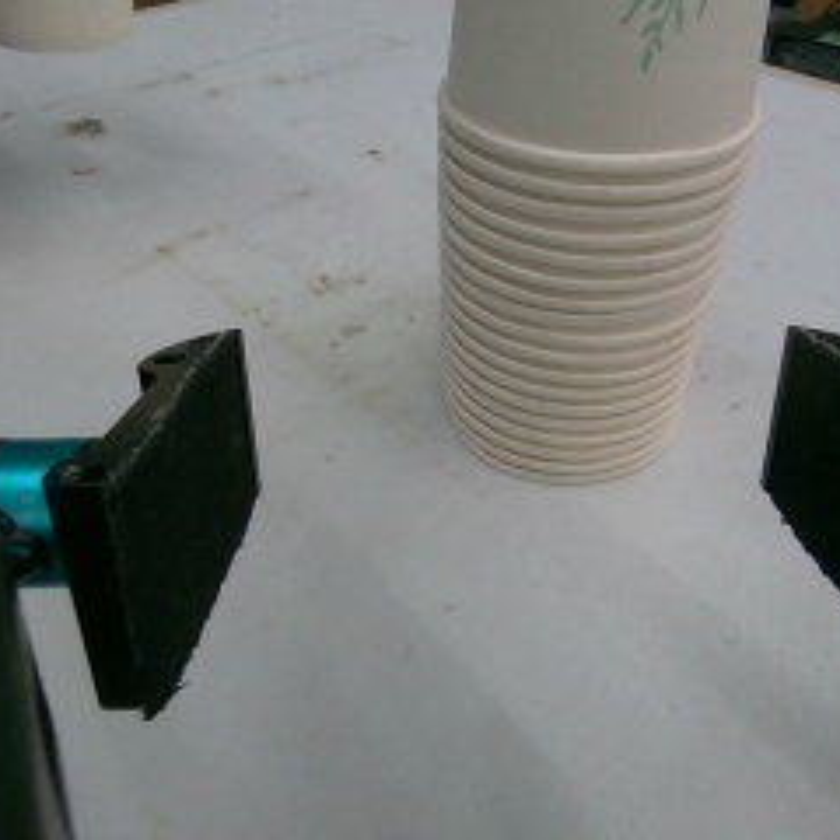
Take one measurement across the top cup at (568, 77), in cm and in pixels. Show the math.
Real span ≈ 6.2 cm
Endpoints: (449, 77), (754, 77)
Span in pixels = 754 − 449 = 305 px
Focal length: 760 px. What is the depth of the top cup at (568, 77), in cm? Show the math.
Distance from the camera = focal length × real span ÷ span in pixels = 760 × 6.2 ÷ 305 = 15.4 cm
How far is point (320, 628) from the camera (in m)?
0.178
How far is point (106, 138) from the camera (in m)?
0.382
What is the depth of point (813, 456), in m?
0.100
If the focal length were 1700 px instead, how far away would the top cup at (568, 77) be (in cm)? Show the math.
Distance from the camera = focal length × real span ÷ span in pixels = 1700 × 6.2 ÷ 305 = 34.6 cm
